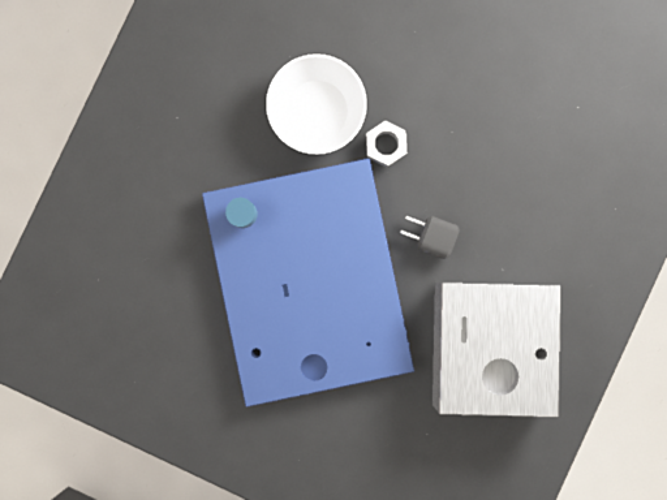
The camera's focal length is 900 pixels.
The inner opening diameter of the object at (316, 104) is 7.9 cm.
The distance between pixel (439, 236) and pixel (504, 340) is 10.1 cm.
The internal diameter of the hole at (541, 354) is 1.0 cm.
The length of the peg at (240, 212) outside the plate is 2.3 cm.
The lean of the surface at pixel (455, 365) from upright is 90 degrees.
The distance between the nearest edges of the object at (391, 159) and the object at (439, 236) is 4.5 cm.
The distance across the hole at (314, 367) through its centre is 2.2 cm.
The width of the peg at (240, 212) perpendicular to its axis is 2.4 cm.
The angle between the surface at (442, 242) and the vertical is 89 degrees.
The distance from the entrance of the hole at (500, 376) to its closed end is 1.5 cm.
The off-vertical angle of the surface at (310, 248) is 90 degrees.
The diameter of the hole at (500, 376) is 2.9 cm.
